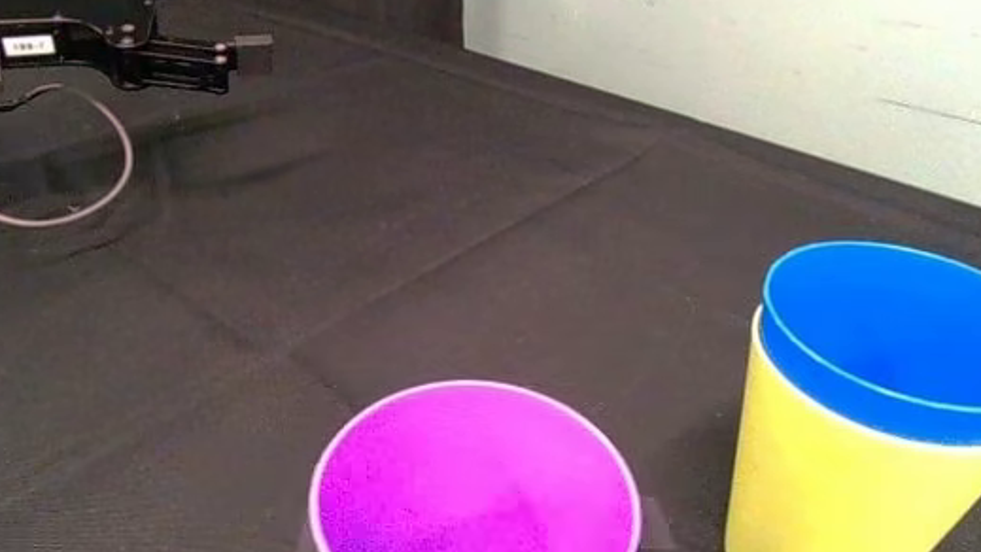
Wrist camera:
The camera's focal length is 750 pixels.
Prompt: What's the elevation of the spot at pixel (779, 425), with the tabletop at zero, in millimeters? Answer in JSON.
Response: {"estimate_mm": 70}

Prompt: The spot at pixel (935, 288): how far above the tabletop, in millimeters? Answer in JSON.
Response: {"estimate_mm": 87}

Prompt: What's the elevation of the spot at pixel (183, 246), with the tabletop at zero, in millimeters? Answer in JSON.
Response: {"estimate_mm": 0}

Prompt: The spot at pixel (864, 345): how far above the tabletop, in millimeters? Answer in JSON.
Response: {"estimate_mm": 65}

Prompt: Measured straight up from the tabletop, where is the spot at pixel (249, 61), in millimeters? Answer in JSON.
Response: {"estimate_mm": 82}

